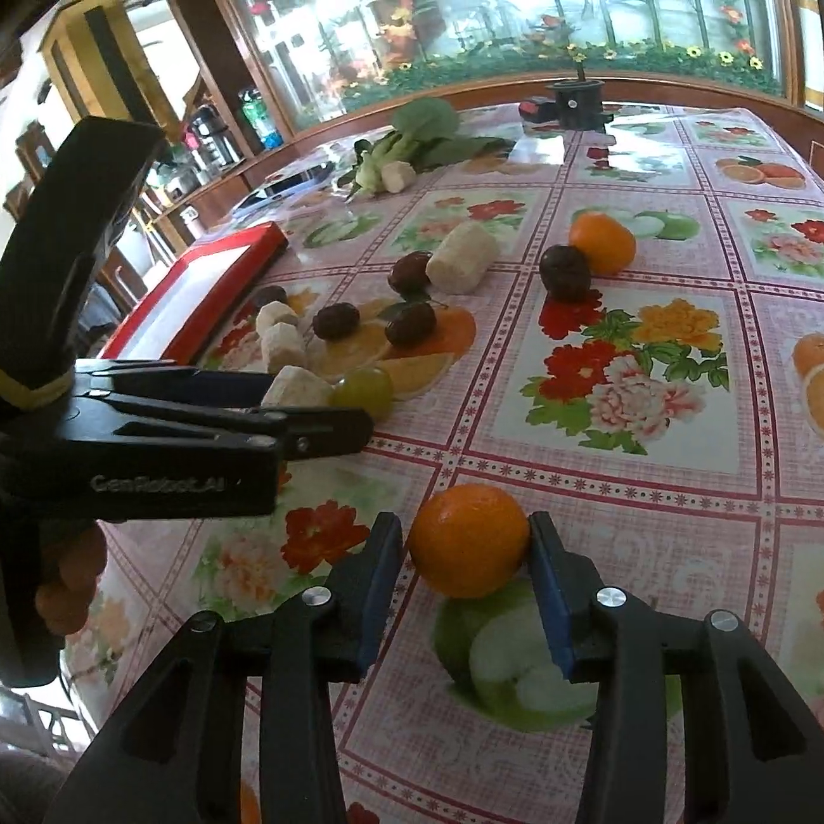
Is it the orange at 466,542 or the dark round fruit at 336,321 that's closer to the camera? Answer: The orange
What gripper opening do I need for the orange at 466,542? Answer: 1.4 in
The orange at 466,542 to the dark round fruit at 336,321, how far? Answer: 5.9 in
Work out how far the green grape at 364,387 is from the camera's viewpoint. Answer: 6.3 in
